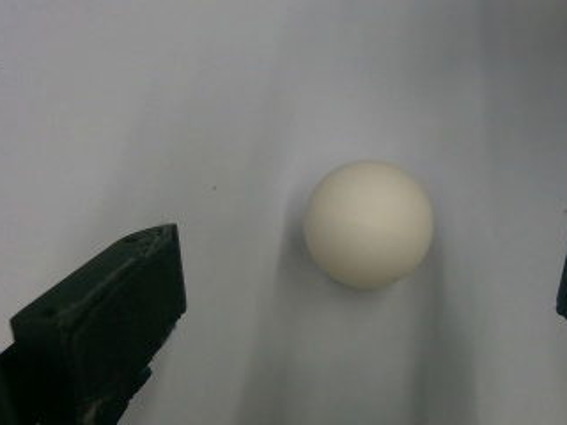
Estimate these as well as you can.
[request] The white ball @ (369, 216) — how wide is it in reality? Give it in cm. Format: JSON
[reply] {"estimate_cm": 3.8}
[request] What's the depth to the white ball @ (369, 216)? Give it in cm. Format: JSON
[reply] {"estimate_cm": 10.7}
